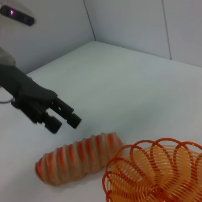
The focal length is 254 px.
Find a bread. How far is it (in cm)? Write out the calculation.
Pixel: (78, 162)
Opposite edges: (37, 174), (122, 144)
Apparent span = sqrt((122 - 37)^2 + (174 - 144)^2) = 90 px
Physical span: about 14.2 cm
Depth = focal length * physical span / apparent span = 254 * 14.2 / 90 = 40.1 cm
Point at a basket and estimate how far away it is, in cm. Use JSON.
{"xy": [167, 174], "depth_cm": 34.7}
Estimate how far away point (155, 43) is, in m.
0.650
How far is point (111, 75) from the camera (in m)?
0.663
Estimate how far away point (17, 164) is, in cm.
48.3
